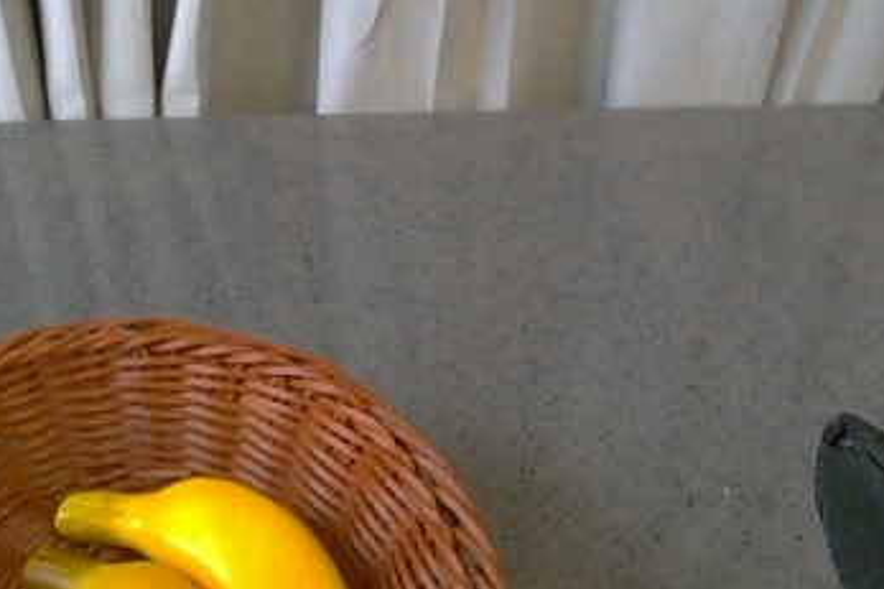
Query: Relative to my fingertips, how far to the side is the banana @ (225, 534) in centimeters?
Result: 3.6 centimetres to the left, approximately.
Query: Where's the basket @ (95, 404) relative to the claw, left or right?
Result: Left!
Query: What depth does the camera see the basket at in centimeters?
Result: 37.5 centimetres, roughly.
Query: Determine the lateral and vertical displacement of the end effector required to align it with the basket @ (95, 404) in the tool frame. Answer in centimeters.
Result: You'd move 8.9 centimetres to the left and 17.9 centimetres down.
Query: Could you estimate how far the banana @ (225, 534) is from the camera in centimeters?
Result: The depth is 32.2 centimetres.
